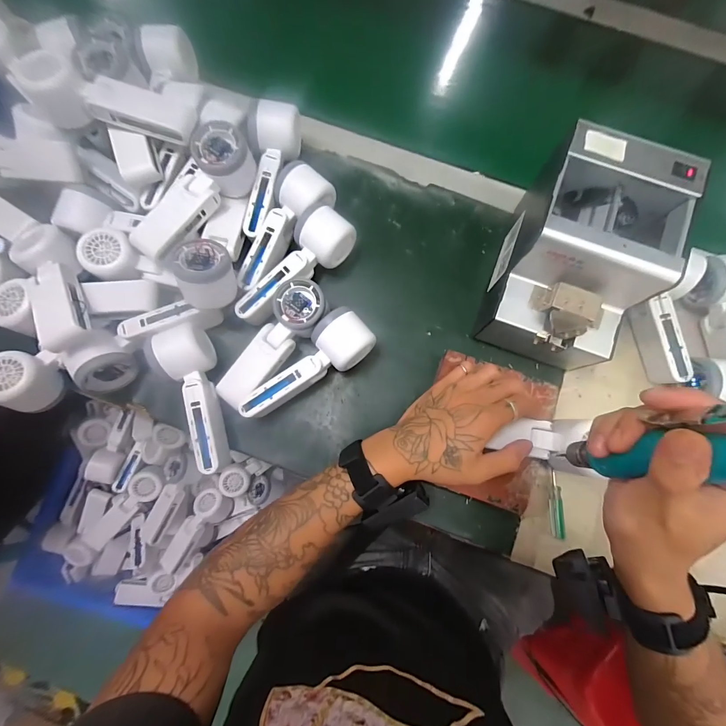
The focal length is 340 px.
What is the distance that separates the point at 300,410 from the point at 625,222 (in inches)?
15.70

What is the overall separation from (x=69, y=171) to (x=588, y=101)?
3.100ft

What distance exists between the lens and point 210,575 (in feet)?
1.00

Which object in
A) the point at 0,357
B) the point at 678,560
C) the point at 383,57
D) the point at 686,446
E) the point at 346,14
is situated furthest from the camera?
the point at 383,57

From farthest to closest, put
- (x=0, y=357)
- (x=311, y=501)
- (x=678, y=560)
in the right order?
(x=0, y=357) > (x=311, y=501) > (x=678, y=560)

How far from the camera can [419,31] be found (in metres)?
0.72

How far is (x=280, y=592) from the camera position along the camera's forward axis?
31.6 centimetres

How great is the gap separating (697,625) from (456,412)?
0.725 ft

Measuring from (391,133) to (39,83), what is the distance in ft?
2.15

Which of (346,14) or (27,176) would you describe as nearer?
(27,176)

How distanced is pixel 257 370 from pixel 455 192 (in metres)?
0.33

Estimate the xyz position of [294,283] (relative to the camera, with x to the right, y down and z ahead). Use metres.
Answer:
(-0.074, -0.086, 0.388)

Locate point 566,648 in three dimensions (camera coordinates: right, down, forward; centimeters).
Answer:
(39.4, 55.3, 62.1)

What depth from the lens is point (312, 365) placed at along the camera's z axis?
0.38 metres

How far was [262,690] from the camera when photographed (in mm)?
268

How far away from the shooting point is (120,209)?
0.42m

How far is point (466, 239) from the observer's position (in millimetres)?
441

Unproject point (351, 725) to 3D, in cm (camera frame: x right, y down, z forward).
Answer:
(-0.7, 25.5, 23.0)

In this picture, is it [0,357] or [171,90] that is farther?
[171,90]

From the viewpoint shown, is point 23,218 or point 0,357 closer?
point 0,357

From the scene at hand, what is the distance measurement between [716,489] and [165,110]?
1.933 ft

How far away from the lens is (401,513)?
36.4cm

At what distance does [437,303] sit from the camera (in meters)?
0.43
